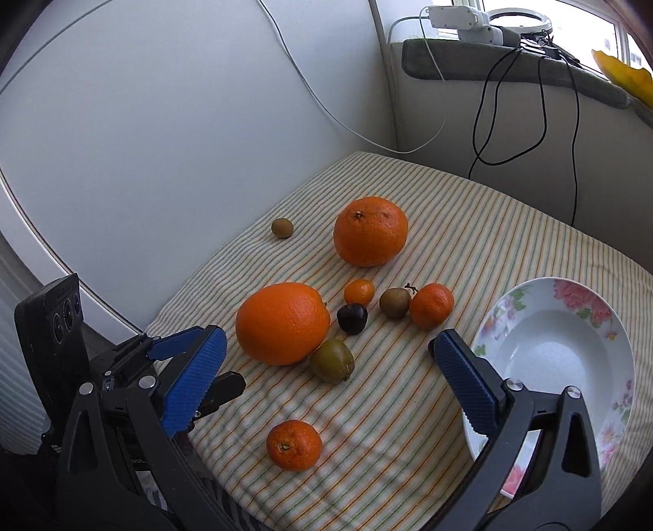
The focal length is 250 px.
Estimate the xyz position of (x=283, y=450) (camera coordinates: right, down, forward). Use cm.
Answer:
(-2.9, 12.4, 12.6)

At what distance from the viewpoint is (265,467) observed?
0.139 meters

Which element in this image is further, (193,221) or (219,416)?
(193,221)

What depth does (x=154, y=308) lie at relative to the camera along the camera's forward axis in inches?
11.34

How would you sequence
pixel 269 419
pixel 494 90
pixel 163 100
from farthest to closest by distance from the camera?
pixel 494 90
pixel 163 100
pixel 269 419

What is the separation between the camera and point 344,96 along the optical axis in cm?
36.6

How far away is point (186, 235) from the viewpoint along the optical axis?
0.291 m

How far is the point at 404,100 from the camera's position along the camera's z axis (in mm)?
420

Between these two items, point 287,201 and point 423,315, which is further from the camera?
point 287,201

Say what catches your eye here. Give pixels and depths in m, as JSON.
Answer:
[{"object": "striped cloth", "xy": [408, 409], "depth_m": 0.151}, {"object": "small mandarin", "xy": [294, 445], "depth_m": 0.127}, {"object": "big orange", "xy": [283, 323], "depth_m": 0.169}, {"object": "tiny mandarin", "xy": [359, 291], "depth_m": 0.214}, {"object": "green-brown kiwi", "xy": [332, 360], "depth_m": 0.172}, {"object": "small kiwi", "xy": [283, 228], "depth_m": 0.306}]

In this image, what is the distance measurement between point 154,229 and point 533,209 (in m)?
0.477

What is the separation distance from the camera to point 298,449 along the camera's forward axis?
0.125 metres

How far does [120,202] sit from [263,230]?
0.654 feet

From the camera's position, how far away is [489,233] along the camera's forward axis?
235 millimetres

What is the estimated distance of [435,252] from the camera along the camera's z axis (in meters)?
0.242

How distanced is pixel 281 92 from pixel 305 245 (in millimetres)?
219

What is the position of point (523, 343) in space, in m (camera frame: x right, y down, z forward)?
(0.155, 0.068, 0.146)

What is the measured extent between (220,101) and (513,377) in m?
0.406
